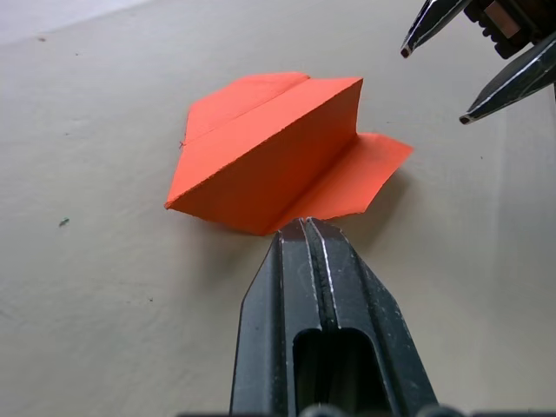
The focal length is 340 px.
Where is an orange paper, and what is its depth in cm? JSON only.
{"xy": [274, 154], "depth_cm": 13.8}
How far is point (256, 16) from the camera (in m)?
0.28
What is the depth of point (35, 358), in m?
0.10
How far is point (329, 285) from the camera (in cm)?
6.4
